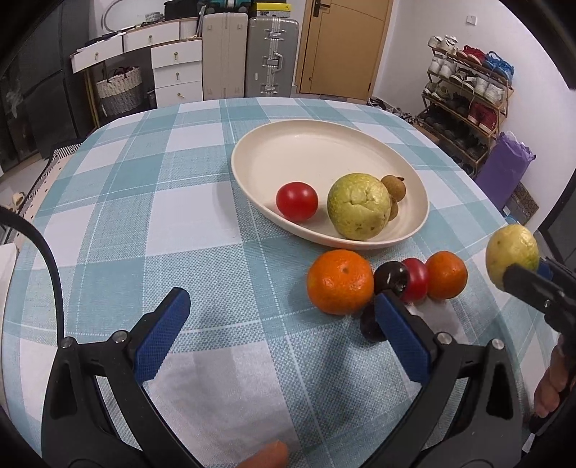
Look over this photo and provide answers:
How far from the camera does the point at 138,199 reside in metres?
0.210

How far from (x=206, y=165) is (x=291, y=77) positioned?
5.812 ft

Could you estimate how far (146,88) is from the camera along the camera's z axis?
1.421m

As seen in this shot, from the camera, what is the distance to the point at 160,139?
29.7 centimetres

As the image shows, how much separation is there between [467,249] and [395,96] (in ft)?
8.943

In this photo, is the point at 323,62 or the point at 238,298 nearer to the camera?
the point at 238,298

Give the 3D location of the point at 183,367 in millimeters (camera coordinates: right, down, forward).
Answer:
(-66, 95, 114)

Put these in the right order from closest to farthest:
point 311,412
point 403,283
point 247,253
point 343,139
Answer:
point 311,412, point 403,283, point 247,253, point 343,139

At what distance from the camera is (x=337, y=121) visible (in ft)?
1.196

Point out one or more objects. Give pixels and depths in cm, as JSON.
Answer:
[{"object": "glossy tomato", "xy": [297, 201], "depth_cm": 18.1}, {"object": "smooth cream oval dish", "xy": [288, 151], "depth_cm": 26.7}]

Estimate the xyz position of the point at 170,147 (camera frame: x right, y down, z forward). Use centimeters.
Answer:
(-16.2, -11.3, 27.9)

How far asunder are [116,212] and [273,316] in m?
0.201

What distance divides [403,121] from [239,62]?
1.545 metres

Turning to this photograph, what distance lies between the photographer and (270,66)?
1.449 m

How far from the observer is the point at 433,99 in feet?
4.413

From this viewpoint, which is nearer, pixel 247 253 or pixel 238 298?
pixel 238 298

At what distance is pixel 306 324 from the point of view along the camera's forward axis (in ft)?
0.473

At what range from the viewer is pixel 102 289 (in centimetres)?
14.0
